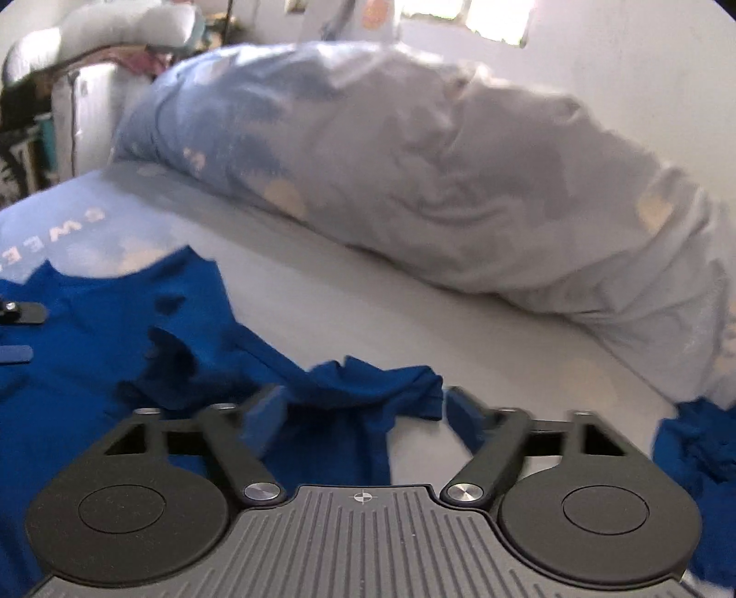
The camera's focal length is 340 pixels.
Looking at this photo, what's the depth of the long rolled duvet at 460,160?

Looks like 0.398 meters.

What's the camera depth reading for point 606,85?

The depth is 0.632 meters.

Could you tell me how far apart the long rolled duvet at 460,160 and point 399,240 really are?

Looks like 0.132 meters.

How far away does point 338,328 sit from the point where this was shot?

Somewhere near 0.377 meters.

